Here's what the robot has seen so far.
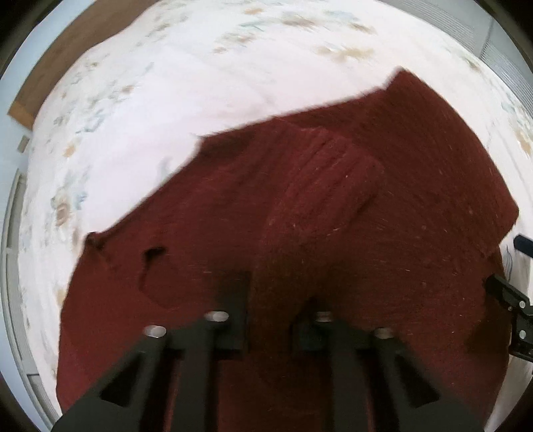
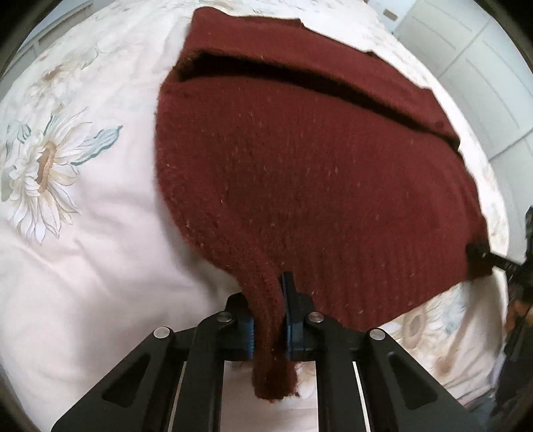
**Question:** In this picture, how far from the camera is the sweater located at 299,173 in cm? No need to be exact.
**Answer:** 13 centimetres

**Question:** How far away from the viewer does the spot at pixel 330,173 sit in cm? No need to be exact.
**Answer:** 14 centimetres

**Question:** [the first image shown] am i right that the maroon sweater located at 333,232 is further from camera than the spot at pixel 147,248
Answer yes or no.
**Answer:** no

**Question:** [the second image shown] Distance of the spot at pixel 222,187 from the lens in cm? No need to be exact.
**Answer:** 12 centimetres

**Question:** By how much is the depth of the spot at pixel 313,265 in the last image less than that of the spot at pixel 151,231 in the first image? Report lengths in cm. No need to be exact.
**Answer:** 3 centimetres

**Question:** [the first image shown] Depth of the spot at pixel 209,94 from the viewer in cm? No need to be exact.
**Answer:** 19 centimetres

